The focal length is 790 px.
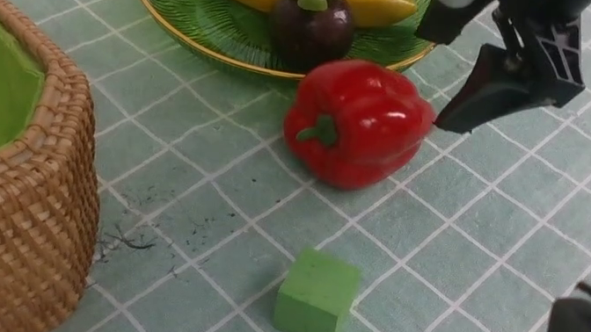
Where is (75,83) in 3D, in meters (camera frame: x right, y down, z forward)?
(-0.103, -0.039, 0.372)

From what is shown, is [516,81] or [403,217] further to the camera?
[403,217]

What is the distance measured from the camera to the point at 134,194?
1.641ft

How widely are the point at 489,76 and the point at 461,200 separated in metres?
0.14

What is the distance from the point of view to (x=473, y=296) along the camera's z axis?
1.571 feet

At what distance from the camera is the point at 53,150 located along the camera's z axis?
0.34 m

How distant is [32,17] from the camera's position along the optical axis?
61.5 cm

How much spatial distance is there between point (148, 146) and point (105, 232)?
0.260 ft

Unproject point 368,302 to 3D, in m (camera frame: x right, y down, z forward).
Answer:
(0.042, 0.080, 0.465)

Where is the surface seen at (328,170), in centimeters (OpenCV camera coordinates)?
(2.0, 0.3, 49.2)

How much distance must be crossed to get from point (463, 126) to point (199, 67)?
22.6 centimetres

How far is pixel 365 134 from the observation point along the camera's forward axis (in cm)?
46.3

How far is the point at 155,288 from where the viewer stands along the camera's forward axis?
45.2cm

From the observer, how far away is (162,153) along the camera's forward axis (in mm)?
529

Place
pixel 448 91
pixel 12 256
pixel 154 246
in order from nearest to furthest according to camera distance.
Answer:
1. pixel 12 256
2. pixel 154 246
3. pixel 448 91

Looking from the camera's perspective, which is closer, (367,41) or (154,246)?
(154,246)

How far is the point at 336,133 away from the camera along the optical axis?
0.47m

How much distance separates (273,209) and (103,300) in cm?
12.2

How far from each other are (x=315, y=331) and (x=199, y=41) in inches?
9.96

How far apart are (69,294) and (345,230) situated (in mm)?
177

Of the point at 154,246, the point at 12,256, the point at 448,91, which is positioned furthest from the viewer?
the point at 448,91

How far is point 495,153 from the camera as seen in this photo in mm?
566

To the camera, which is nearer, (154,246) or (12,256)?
(12,256)
